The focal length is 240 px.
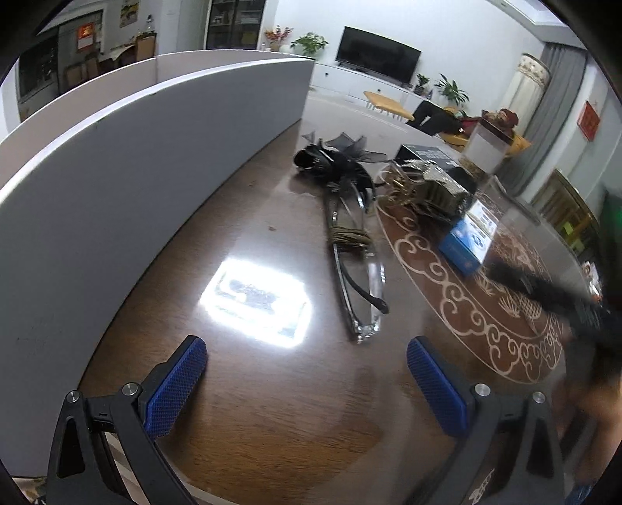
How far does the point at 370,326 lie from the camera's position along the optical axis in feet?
0.463

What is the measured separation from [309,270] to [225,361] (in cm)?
7.7

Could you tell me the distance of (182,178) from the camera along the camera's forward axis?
0.432ft

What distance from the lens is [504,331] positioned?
0.160 metres

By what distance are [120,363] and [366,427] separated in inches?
5.47

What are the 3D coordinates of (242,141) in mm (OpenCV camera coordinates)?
(-55, -114, 186)

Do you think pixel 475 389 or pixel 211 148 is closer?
pixel 475 389

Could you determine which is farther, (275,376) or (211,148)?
(211,148)

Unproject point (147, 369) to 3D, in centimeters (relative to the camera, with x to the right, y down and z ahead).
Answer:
(-8.4, 5.3, 9.9)

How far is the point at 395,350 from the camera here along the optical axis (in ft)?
0.441

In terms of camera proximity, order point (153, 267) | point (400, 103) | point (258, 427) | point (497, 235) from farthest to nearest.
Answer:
point (400, 103)
point (497, 235)
point (153, 267)
point (258, 427)

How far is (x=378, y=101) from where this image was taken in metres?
1.386

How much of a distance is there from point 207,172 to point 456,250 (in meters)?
0.210

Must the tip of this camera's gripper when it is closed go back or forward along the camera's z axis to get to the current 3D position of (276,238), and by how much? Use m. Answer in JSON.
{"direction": "forward", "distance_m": 0.036}

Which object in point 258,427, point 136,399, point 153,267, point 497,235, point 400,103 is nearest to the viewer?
point 136,399

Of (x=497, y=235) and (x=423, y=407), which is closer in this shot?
(x=423, y=407)

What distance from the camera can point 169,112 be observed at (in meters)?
0.090

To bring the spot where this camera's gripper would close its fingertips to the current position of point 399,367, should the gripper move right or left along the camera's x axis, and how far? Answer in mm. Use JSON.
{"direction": "right", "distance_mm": 57}

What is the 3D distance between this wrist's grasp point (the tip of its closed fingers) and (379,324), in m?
0.049

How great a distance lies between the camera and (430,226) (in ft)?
0.708

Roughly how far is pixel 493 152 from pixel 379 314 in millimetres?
448

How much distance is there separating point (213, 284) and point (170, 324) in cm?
3.6

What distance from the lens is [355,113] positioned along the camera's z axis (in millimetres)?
396

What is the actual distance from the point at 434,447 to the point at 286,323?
123 millimetres

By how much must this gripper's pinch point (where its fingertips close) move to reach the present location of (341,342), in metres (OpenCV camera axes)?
(0.021, 0.007, 0.002)

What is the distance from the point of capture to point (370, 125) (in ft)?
1.195

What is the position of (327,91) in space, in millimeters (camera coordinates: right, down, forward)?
(265, -2074, 2211)
